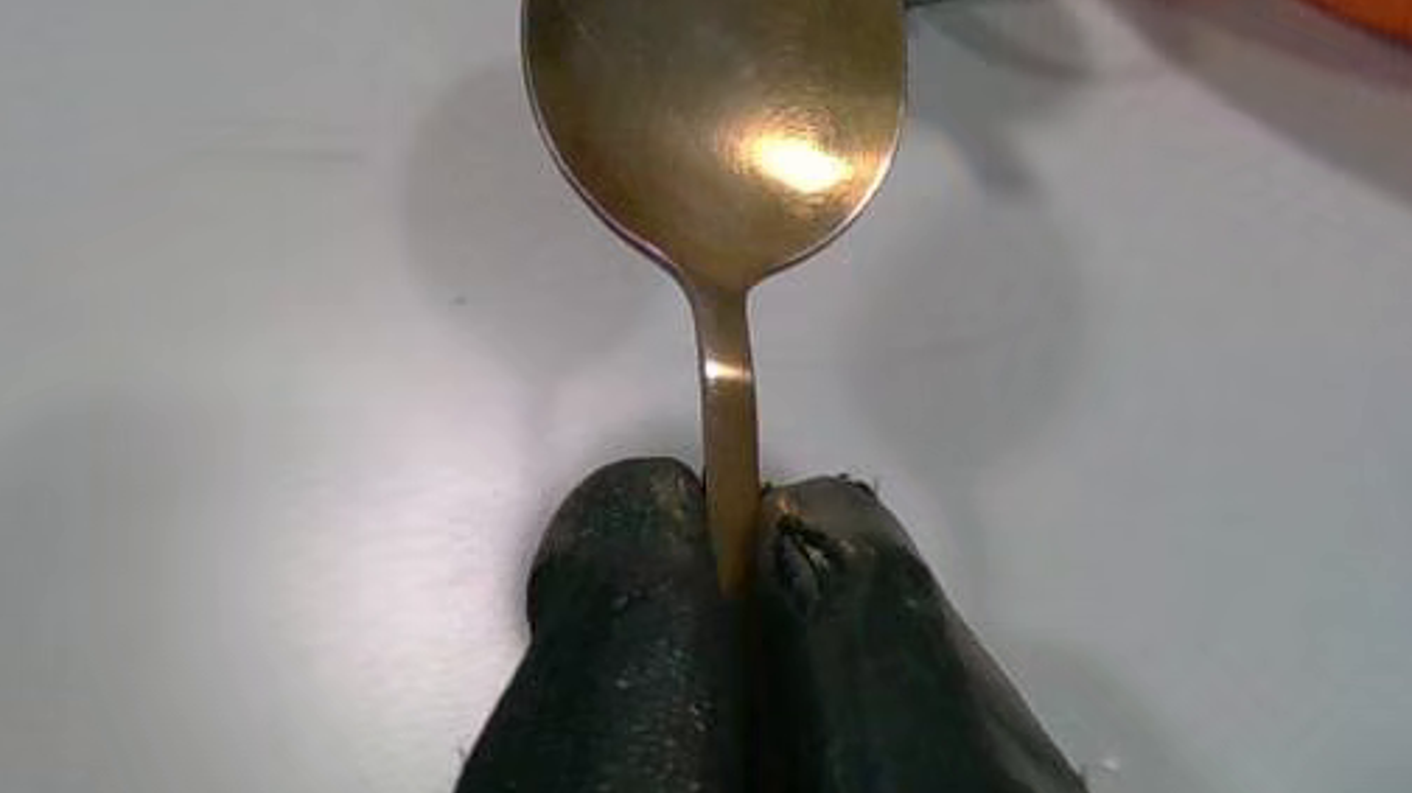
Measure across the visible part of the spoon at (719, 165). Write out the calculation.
Actual size ~ 3.5 cm
Endpoints: (597, 214), (904, 91)
Size in pixels = sqrt((904 - 597)**2 + (214 - 91)**2) = 331 px
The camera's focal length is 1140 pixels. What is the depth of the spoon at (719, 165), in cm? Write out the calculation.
Depth = focal length * actual size / size in pixels = 1140 * 3.5 / 331 = 12.1 cm
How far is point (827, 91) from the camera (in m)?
0.12
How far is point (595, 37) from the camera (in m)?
0.12
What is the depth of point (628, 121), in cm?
11.4
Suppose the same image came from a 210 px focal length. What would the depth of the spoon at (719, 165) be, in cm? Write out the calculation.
Depth = focal length * actual size / size in pixels = 210 * 3.5 / 331 = 2.2 cm
